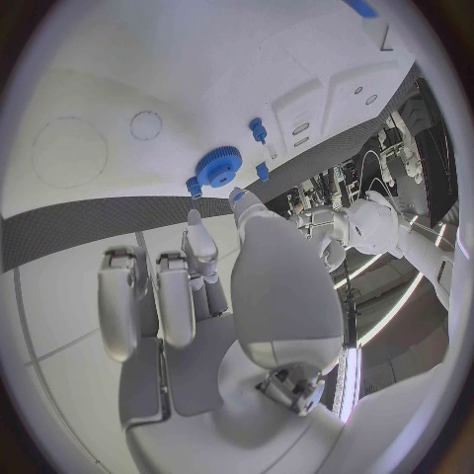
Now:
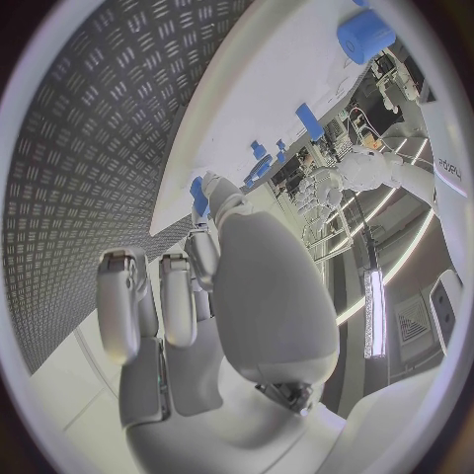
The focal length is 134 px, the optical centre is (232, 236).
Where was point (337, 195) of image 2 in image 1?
[339, 251]
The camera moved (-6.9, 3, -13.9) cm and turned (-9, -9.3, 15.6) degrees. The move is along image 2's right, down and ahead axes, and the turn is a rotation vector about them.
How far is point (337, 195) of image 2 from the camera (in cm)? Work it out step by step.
Same point in image 1: (339, 251)
Lens distortion: too large to triangulate
Depth by eye ≈ 31.4 cm
